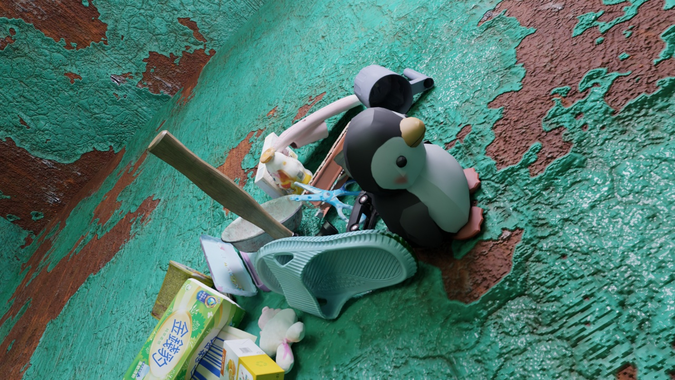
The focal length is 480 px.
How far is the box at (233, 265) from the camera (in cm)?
88.6
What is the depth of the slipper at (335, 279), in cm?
64.7
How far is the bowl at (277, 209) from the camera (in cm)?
84.3
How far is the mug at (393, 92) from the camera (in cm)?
88.8
